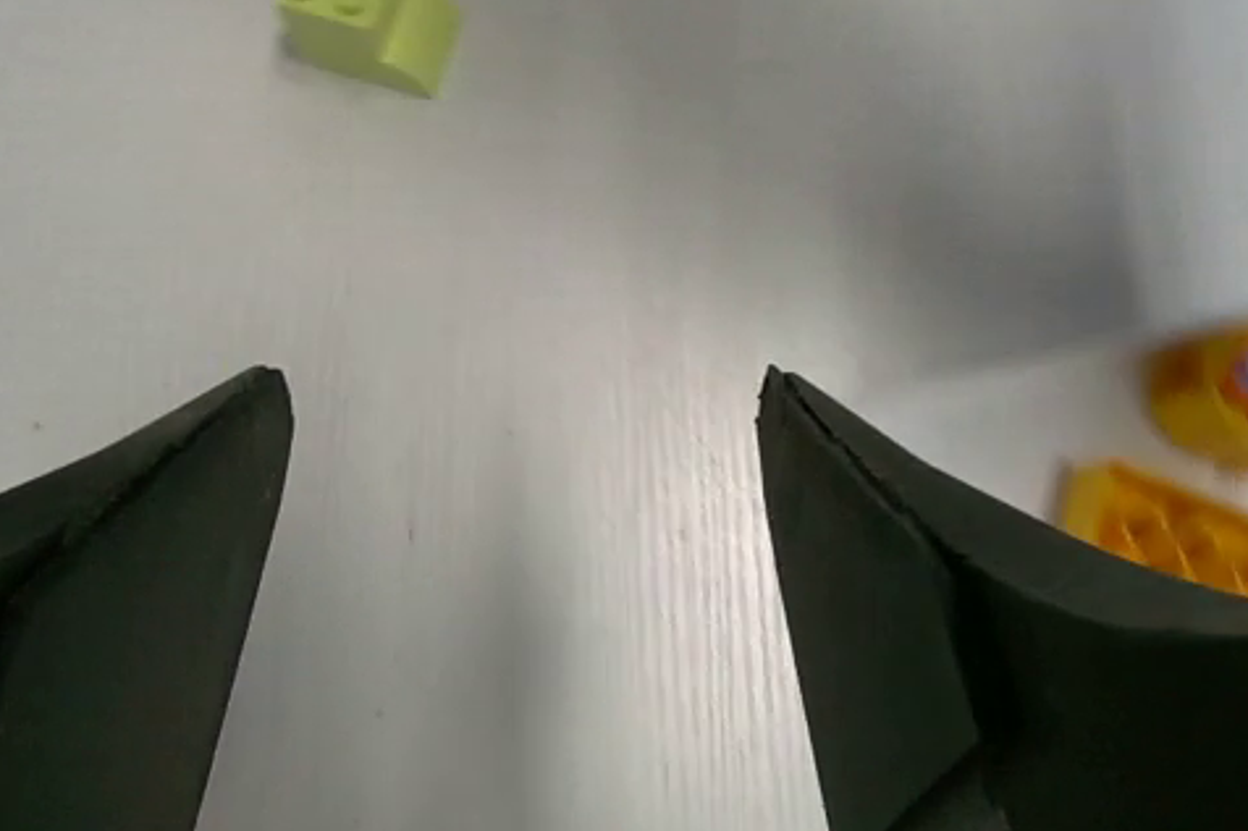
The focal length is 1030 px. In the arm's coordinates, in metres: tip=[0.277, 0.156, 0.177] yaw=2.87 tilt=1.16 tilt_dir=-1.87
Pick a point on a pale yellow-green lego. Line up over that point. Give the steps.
Pale yellow-green lego: pixel (363, 19)
Going straight down, the gripper lands at: (504, 487)
Gap right in the image ~ -0.045 m
Gap up in the image ~ 0.133 m
Image right, in the arm's axes = (cos(yaw), sin(yaw)) = (cos(2.87), sin(2.87)) = (-0.963, 0.268)
Image up, in the arm's axes = (-sin(yaw), cos(yaw)) = (-0.268, -0.963)
Move = gap right * image right + gap up * image up = -0.045 * (-0.963, 0.268) + 0.133 * (-0.268, -0.963) = (0.008, -0.140) m
Target = tip + move = (0.277, 0.156) + (0.008, -0.140) = (0.285, 0.016) m
Distance to move = sqrt(0.008**2 + (-0.140)**2) = 0.140 m
Lined up already (within 0.02 m)? 0.140 >= 0.02, so no
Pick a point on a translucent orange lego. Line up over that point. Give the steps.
Translucent orange lego: pixel (1126, 509)
Going straight down, the gripper lands at: (504, 487)
Gap right in the image ~ 0.177 m
Gap up in the image ~ -0.006 m
Image right, in the arm's axes = (cos(yaw), sin(yaw)) = (cos(2.87), sin(2.87)) = (-0.963, 0.268)
Image up, in the arm's axes = (-sin(yaw), cos(yaw)) = (-0.268, -0.963)
Move = gap right * image right + gap up * image up = 0.177 * (-0.963, 0.268) + (-0.006) * (-0.268, -0.963) = (-0.169, 0.053) m
Target = tip + move = (0.277, 0.156) + (-0.169, 0.053) = (0.108, 0.209) m
Distance to move = sqrt((-0.169)**2 + 0.053**2) = 0.177 m
Lined up already (within 0.02 m)? 0.177 >= 0.02, so no
